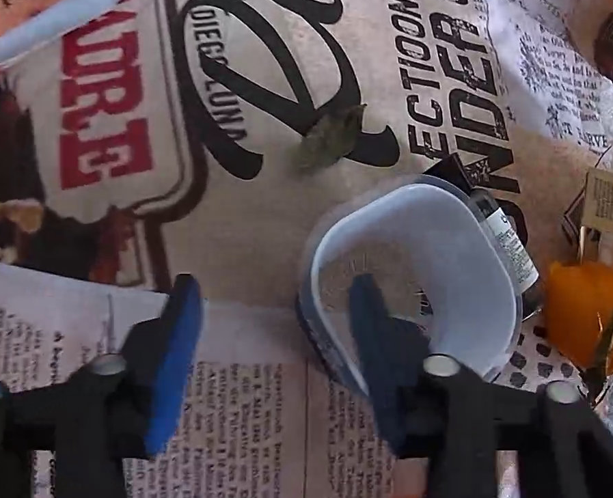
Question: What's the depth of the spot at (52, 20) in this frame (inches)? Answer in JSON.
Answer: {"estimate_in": 5.7}

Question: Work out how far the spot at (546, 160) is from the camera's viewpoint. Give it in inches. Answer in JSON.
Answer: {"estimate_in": 8.3}

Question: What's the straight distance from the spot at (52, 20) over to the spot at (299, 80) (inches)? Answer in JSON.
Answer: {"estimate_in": 4.7}

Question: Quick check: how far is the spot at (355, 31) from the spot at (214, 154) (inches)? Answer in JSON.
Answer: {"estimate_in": 4.2}

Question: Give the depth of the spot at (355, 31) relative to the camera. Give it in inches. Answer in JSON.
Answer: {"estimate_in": 7.7}

